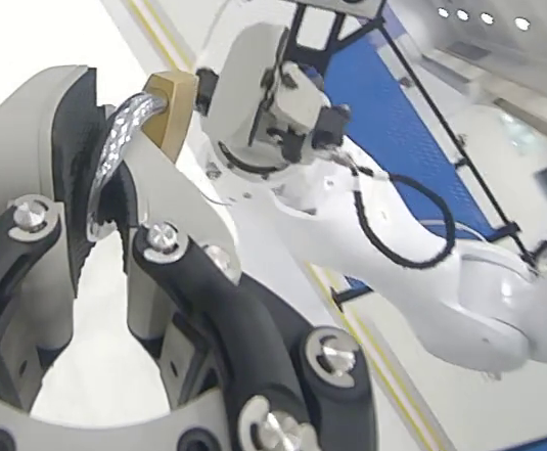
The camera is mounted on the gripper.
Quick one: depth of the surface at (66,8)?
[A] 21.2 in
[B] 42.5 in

[A]

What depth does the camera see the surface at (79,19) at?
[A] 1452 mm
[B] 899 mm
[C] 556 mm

[C]

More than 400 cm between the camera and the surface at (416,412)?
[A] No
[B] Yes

[B]

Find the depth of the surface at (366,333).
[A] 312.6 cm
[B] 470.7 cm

[B]

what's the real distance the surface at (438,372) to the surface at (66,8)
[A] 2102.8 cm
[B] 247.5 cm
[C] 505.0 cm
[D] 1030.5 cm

[C]

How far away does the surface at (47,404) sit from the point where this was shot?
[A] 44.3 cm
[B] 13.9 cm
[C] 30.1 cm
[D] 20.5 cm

[C]

